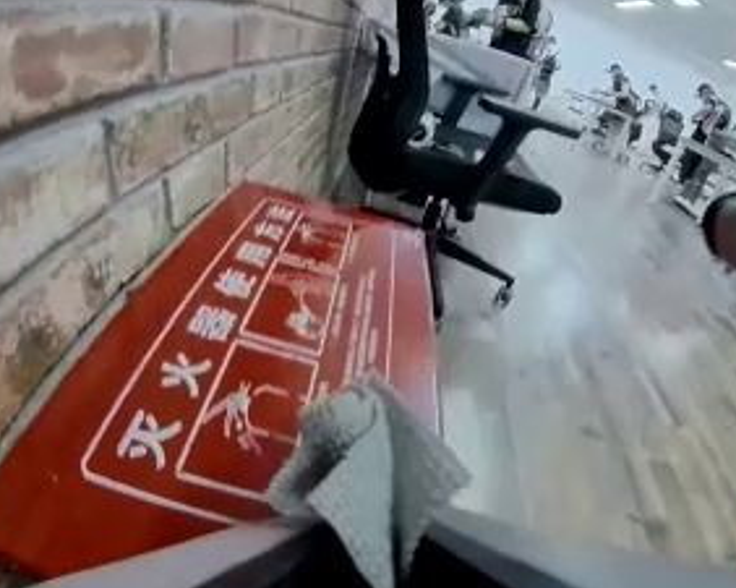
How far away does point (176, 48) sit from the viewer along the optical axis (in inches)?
9.05

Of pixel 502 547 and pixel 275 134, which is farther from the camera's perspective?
pixel 275 134

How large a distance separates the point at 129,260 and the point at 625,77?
216.04 inches

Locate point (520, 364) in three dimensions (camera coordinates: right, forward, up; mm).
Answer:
(447, 1099, -204)

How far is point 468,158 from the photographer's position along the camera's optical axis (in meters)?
1.061

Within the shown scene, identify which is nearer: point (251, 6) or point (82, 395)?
point (82, 395)

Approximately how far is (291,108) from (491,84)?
3.311 feet

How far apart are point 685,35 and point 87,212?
18.483ft

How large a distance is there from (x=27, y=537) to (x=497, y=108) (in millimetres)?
940

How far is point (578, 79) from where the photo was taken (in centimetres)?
414.3

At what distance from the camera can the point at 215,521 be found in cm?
13.1

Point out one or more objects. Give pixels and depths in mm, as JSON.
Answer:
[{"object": "cloth", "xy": [366, 476], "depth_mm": 92}, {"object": "box", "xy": [251, 388], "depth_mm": 187}]

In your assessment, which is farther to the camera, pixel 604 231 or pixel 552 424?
pixel 604 231

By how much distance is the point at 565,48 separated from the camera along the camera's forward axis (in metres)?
4.007

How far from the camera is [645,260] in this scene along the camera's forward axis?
84.02 inches

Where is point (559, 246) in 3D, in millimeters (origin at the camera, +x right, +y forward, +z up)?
(995, 1930, 249)

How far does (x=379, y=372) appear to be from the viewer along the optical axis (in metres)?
0.223

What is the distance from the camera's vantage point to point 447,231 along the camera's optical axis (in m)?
1.280
